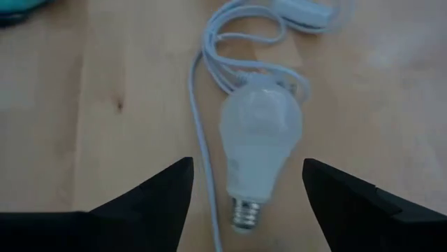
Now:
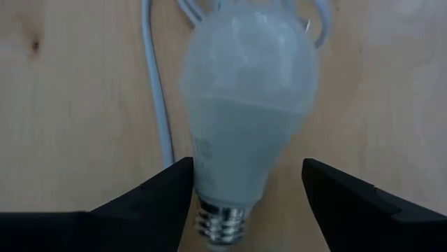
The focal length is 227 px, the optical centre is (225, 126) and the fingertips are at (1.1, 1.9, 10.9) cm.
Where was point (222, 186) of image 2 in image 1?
[246, 186]
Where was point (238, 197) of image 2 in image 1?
[259, 193]
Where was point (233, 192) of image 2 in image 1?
[256, 189]
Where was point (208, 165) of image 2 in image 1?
[236, 174]
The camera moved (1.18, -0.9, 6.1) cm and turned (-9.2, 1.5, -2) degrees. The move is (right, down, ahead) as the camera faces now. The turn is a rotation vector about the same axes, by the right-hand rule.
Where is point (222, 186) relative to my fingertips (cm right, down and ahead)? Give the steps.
Match in image 1: (246, 186)
Lens distortion: small
Without the rotation = (246, 186) rotated by (9.2, -1.5, 2) degrees = (238, 149)
Disparity in y = 149 - 186 = -37 px
Pixels from centre = 149 - 126 = 23 px
Depth = (focal length · move down - pixels from centre · move ahead) / disparity = (227 · (-0.9) - 23 · 6.1) / (-37) = (-204.3 - 140.3) / (-37) = -344.6 / (-37) = 9.3 cm
Right of the camera = (x - centre x) · depth / focal length = (222 - 225) · 9.3 / 227 = -0.1 cm
Down from the camera = (y - centre y) · depth / focal length = (186 - 126) · 9.3 / 227 = 2.5 cm
From the fingertips = (right, down, depth) - fingertips = (-0.1, 2.5, 9.3) - (1.1, 1.9, 10.9) = (-1.2, 0.6, -1.6) cm
Between the fingers? yes
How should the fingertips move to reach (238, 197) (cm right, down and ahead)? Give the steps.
Match in image 1: (259, 193)
Lens distortion: small
Without the rotation = (259, 193) rotated by (9.2, -1.5, 2) degrees = (250, 156)
Disparity in y = 156 - 197 = -41 px
Pixels from centre = 156 - 126 = 30 px
Depth = (focal length · move down - pixels from centre · move ahead) / disparity = (227 · (-0.9) - 30 · 6.1) / (-41) = (-204.3 - 183) / (-41) = -387.3 / (-41) = 9.4 cm
Right of the camera = (x - centre x) · depth / focal length = (238 - 225) · 9.4 / 227 = 0.5 cm
Down from the camera = (y - centre y) · depth / focal length = (197 - 126) · 9.4 / 227 = 2.9 cm
From the fingertips = (right, down, depth) - fingertips = (0.5, 2.9, 9.4) - (1.1, 1.9, 10.9) = (-0.6, 1.0, -1.5) cm
Between the fingers? yes
